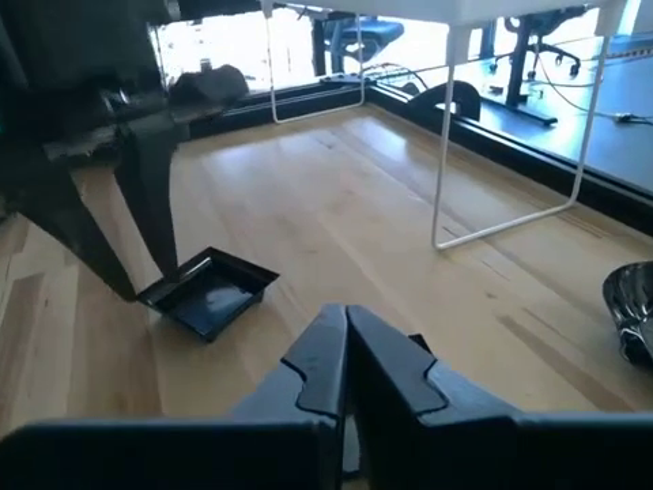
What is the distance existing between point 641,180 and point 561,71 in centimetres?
184.9

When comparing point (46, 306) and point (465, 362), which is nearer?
point (465, 362)

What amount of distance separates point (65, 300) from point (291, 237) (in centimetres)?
15.8

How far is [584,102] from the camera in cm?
320.4

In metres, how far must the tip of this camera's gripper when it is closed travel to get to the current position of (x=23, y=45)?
0.150

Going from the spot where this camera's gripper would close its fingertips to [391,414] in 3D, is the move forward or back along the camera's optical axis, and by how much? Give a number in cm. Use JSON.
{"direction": "back", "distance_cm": 4.1}

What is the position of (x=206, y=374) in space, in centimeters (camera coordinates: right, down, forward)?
(-6.2, 6.7, 22.3)

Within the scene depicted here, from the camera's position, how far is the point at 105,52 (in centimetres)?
16.4

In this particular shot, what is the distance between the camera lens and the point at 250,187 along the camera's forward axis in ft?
1.329

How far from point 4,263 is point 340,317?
33.6 cm

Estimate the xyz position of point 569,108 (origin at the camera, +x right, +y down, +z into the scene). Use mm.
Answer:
(1709, -963, 3152)

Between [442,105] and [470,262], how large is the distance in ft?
0.921

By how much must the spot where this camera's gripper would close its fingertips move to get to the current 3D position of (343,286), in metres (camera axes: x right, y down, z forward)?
(0.004, 0.007, 0.167)

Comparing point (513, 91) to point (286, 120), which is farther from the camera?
point (513, 91)

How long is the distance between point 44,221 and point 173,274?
0.213ft

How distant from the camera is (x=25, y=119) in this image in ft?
0.594

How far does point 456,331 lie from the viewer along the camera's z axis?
0.783ft

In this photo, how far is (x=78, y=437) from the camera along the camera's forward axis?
0.033 meters

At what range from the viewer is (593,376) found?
0.210 m

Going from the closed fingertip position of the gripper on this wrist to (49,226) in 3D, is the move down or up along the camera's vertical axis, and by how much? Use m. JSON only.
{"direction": "up", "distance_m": 0.028}

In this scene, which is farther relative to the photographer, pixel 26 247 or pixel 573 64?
pixel 573 64

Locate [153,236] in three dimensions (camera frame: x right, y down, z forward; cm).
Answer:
(-9.0, -0.5, 22.6)

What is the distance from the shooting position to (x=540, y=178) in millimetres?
374

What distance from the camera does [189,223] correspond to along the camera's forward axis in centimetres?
35.6

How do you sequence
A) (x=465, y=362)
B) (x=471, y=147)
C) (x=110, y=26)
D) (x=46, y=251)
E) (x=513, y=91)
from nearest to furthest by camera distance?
(x=110, y=26)
(x=465, y=362)
(x=46, y=251)
(x=471, y=147)
(x=513, y=91)

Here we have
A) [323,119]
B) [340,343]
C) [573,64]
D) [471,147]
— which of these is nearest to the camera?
[340,343]

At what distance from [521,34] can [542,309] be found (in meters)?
3.715
